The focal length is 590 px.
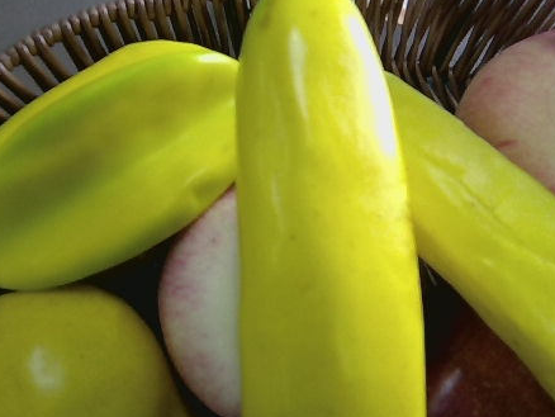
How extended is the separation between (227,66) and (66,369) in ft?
0.322

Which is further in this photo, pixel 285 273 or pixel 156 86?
pixel 156 86

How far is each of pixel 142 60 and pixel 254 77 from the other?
0.184ft

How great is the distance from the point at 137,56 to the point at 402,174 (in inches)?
3.60

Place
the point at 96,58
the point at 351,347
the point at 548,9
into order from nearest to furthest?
the point at 351,347, the point at 96,58, the point at 548,9

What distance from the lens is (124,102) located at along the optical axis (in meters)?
0.165

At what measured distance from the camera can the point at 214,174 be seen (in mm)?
172

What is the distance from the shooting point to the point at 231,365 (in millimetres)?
155

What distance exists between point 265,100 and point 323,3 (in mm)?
27

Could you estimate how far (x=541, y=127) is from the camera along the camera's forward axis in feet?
0.593

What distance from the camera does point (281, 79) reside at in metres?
0.124

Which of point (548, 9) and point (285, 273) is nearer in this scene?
point (285, 273)

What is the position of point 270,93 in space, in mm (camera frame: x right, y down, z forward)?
(-1, -25, 125)

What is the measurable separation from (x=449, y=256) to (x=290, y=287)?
0.190ft

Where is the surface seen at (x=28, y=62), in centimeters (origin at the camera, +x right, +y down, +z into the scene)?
(-8.3, -4.9, 19.2)

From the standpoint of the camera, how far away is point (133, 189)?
16.6 cm

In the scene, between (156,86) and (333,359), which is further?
(156,86)

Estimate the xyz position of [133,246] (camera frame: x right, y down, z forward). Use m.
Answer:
(-0.040, 0.011, 0.165)

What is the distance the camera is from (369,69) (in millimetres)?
129

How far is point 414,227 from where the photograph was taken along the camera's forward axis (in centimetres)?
16.2

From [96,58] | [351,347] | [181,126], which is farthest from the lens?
[96,58]

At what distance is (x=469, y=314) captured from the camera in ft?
0.614

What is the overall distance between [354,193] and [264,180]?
0.019m
